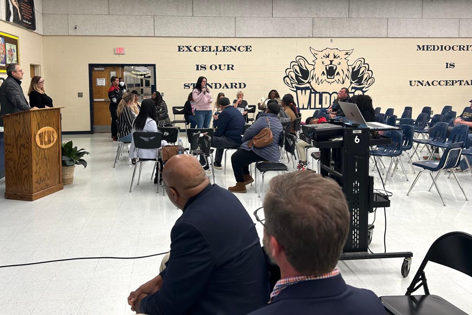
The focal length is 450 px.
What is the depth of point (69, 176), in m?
6.094
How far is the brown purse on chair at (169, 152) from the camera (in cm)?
523.0
